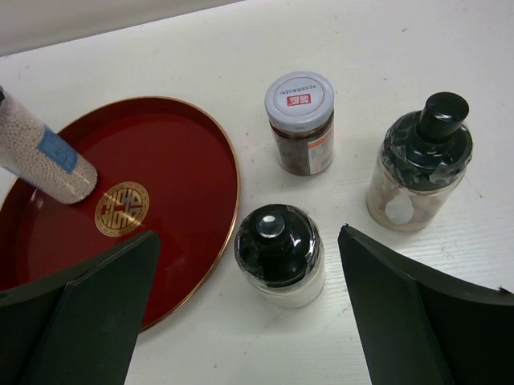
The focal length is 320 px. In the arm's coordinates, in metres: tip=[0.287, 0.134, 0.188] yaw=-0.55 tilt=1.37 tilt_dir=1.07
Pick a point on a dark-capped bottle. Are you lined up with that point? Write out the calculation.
Dark-capped bottle: at (279, 255)
Going straight down, the gripper lands at: (269, 266)
Error right in the image ≈ 0.008 m
Error up in the image ≈ 0.005 m
Image right, in the arm's axes = (cos(yaw), sin(yaw)) = (cos(-0.55), sin(-0.55)) = (0.853, -0.523)
Image up, in the arm's axes = (-sin(yaw), cos(yaw)) = (0.523, 0.853)
Move = error right × image right + error up × image up = 0.008 × (0.853, -0.523) + 0.005 × (0.523, 0.853) = (0.009, 0.000) m
New position = tip + move = (0.287, 0.134) + (0.009, 0.000) = (0.296, 0.134) m
Length of the move = √(0.009² + 0.000²) = 0.009 m
Lined up (within 0.02 m)? 0.009 < 0.02, so yes
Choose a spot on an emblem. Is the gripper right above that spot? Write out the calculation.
Emblem: at (121, 208)
Going straight down, the gripper lands at: (269, 266)
Error right in the image ≈ -0.195 m
Error up in the image ≈ 0.109 m
Image right, in the arm's axes = (cos(yaw), sin(yaw)) = (cos(-0.55), sin(-0.55)) = (0.853, -0.523)
Image up, in the arm's axes = (-sin(yaw), cos(yaw)) = (0.523, 0.853)
Move = error right × image right + error up × image up = -0.195 × (0.853, -0.523) + 0.109 × (0.523, 0.853) = (-0.109, 0.195) m
New position = tip + move = (0.287, 0.134) + (-0.109, 0.195) = (0.178, 0.329) m
Length of the move = √((-0.109)² + 0.195²) = 0.223 m
Lined up (within 0.02 m)? 0.223 ≥ 0.02, so no
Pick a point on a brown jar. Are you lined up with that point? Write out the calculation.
Brown jar: at (301, 132)
Going straight down, the gripper lands at: (269, 266)
Error right in the image ≈ 0.026 m
Error up in the image ≈ 0.125 m
Image right, in the arm's axes = (cos(yaw), sin(yaw)) = (cos(-0.55), sin(-0.55)) = (0.853, -0.523)
Image up, in the arm's axes = (-sin(yaw), cos(yaw)) = (0.523, 0.853)
Move = error right × image right + error up × image up = 0.026 × (0.853, -0.523) + 0.125 × (0.523, 0.853) = (0.088, 0.093) m
New position = tip + move = (0.287, 0.134) + (0.088, 0.093) = (0.375, 0.227) m
Length of the move = √(0.088² + 0.093²) = 0.128 m
Lined up (within 0.02 m)? 0.128 ≥ 0.02, so no
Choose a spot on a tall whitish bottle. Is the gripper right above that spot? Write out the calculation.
Tall whitish bottle: at (40, 157)
Going straight down, the gripper lands at: (269, 266)
Error right in the image ≈ -0.243 m
Error up in the image ≈ 0.136 m
Image right, in the arm's axes = (cos(yaw), sin(yaw)) = (cos(-0.55), sin(-0.55)) = (0.853, -0.523)
Image up, in the arm's axes = (-sin(yaw), cos(yaw)) = (0.523, 0.853)
Move = error right × image right + error up × image up = -0.243 × (0.853, -0.523) + 0.136 × (0.523, 0.853) = (-0.136, 0.243) m
New position = tip + move = (0.287, 0.134) + (-0.136, 0.243) = (0.151, 0.377) m
Length of the move = √((-0.136)² + 0.243²) = 0.278 m
Lined up (within 0.02 m)? 0.278 ≥ 0.02, so no
